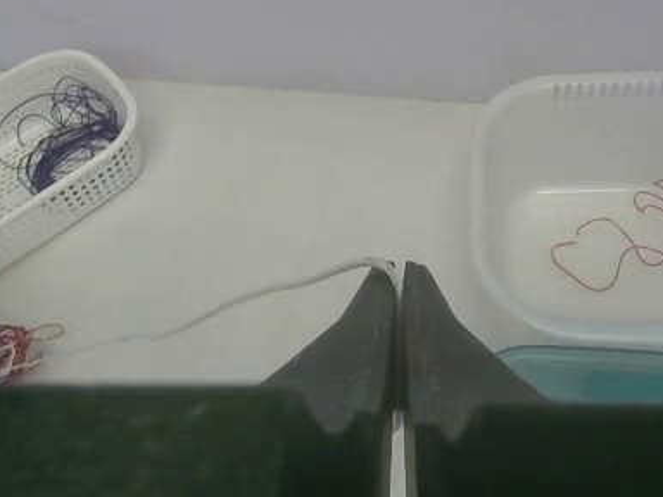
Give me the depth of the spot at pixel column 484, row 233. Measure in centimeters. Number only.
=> 58.3
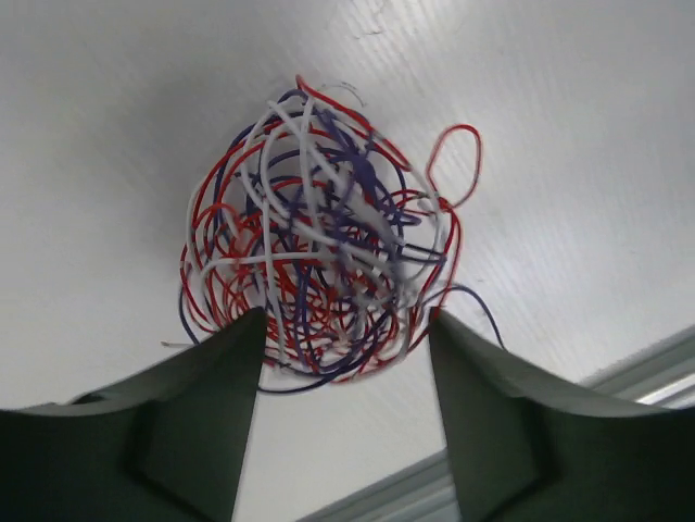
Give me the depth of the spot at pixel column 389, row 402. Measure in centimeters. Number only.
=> 24.3
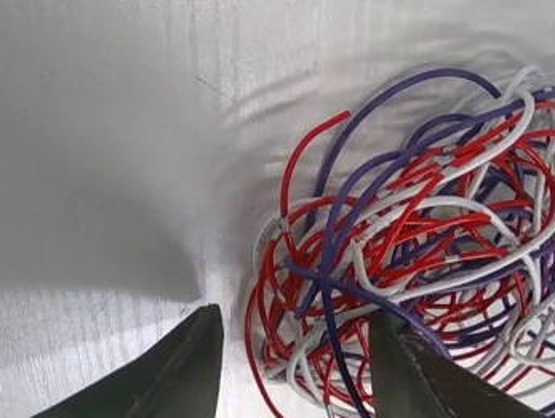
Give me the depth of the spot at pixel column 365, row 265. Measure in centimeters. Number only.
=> 14.4
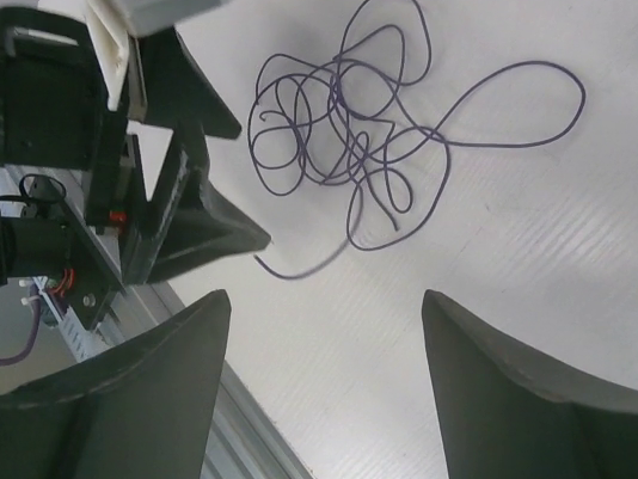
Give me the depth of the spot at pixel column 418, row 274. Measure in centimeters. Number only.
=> 29.4
